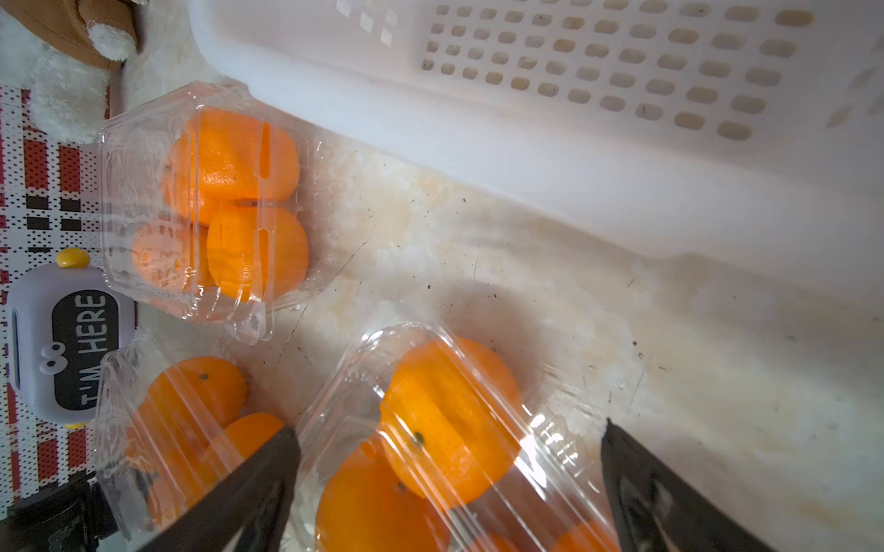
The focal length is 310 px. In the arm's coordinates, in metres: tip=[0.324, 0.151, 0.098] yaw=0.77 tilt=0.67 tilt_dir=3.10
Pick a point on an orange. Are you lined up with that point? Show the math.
Orange: pixel (437, 412)
Where the gripper would land if it went straight down: (523, 367)
Gap right in the image ~ -0.027 m
Gap up in the image ~ -0.010 m
Image right, in the arm's axes = (cos(yaw), sin(yaw)) = (cos(0.77), sin(0.77)) = (0.718, 0.696)
Image up, in the arm's axes = (-sin(yaw), cos(yaw)) = (-0.696, 0.718)
Move = gap right * image right + gap up * image up = -0.027 * (0.718, 0.696) + (-0.010) * (-0.696, 0.718) = (-0.012, -0.026) m
New position = tip + move = (0.324, 0.151) + (-0.012, -0.026) = (0.312, 0.125) m
Length of the move = sqrt((-0.012)**2 + (-0.026)**2) = 0.029 m
Lined up (within 0.02 m)? 0.029 >= 0.02, so no
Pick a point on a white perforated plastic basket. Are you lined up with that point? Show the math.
White perforated plastic basket: pixel (683, 125)
Where the gripper would land if it went straight down: (523, 367)
Gap right in the image ~ 0.071 m
Gap up in the image ~ 0.112 m
Image right, in the arm's axes = (cos(yaw), sin(yaw)) = (cos(0.77), sin(0.77)) = (0.718, 0.696)
Image up, in the arm's axes = (-sin(yaw), cos(yaw)) = (-0.696, 0.718)
Move = gap right * image right + gap up * image up = 0.071 * (0.718, 0.696) + 0.112 * (-0.696, 0.718) = (-0.027, 0.130) m
New position = tip + move = (0.324, 0.151) + (-0.027, 0.130) = (0.297, 0.281) m
Length of the move = sqrt((-0.027)**2 + 0.130**2) = 0.133 m
Lined up (within 0.02 m)? 0.133 >= 0.02, so no
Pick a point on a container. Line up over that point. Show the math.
Container: pixel (216, 248)
Where the gripper would land if it went straight down: (523, 367)
Gap right in the image ~ -0.213 m
Gap up in the image ~ 0.066 m
Image right, in the arm's axes = (cos(yaw), sin(yaw)) = (cos(0.77), sin(0.77)) = (0.718, 0.696)
Image up, in the arm's axes = (-sin(yaw), cos(yaw)) = (-0.696, 0.718)
Move = gap right * image right + gap up * image up = -0.213 * (0.718, 0.696) + 0.066 * (-0.696, 0.718) = (-0.199, -0.101) m
New position = tip + move = (0.324, 0.151) + (-0.199, -0.101) = (0.125, 0.050) m
Length of the move = sqrt((-0.199)**2 + (-0.101)**2) = 0.223 m
Lined up before moving (within 0.02 m)? 0.223 >= 0.02, so no
